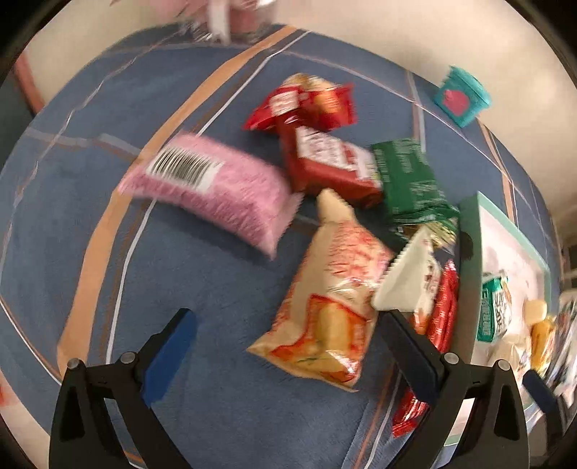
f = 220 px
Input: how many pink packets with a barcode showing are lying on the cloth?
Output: There is one pink packet with a visible barcode.
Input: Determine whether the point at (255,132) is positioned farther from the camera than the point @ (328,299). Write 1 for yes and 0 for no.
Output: 1
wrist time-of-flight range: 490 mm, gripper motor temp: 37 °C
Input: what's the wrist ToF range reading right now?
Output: The wrist time-of-flight range reads 490 mm.
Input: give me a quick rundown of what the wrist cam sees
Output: Several shiny snack-style packets in pink, red, green and orange are grouped on a dark blue striped cloth. A white container with a teal rim holds more items on the right, and a small teal object sits near the top right. Black gripper fingers come in from the bottom edge.
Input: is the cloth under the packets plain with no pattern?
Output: No, the cloth has stripes running across it.
